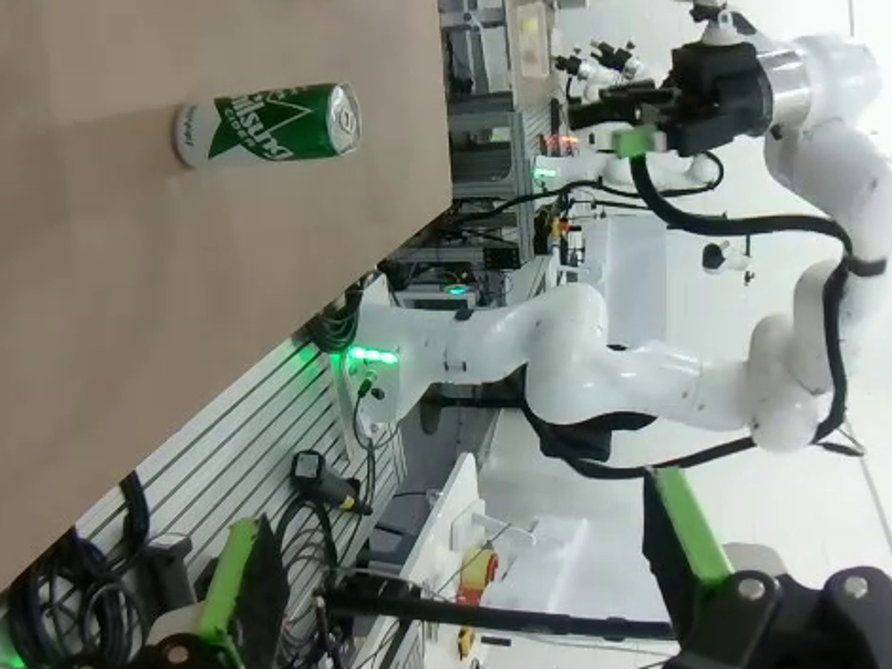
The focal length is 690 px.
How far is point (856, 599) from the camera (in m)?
0.087
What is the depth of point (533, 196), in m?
2.564
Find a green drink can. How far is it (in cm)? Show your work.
Position in the image: (298, 124)
Opposite edges: (264, 92), (270, 162)
Apparent span = sqrt((270 - 264)^2 + (162 - 92)^2) = 70 px
True span: about 5.0 cm
Depth = focal length * true span / apparent span = 690 * 5.0 / 70 = 49.3 cm
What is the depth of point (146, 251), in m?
0.455
